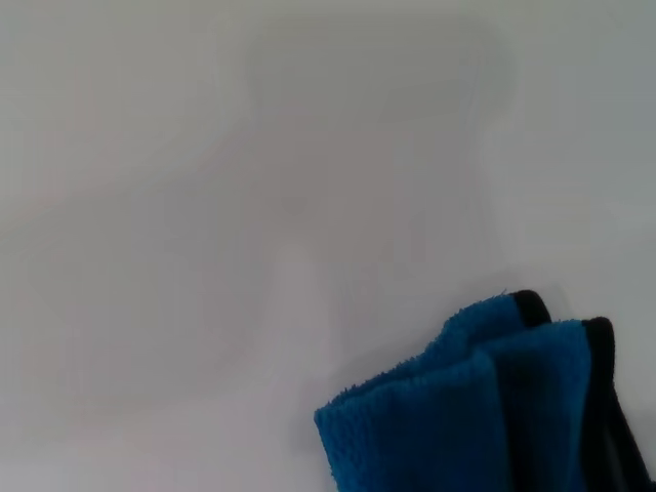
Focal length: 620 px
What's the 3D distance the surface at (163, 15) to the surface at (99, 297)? 10.7 cm.
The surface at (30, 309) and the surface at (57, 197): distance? 3.9 cm.
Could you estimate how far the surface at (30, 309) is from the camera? 20.9 cm.
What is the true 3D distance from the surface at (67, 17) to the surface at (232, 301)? 12.2 cm.
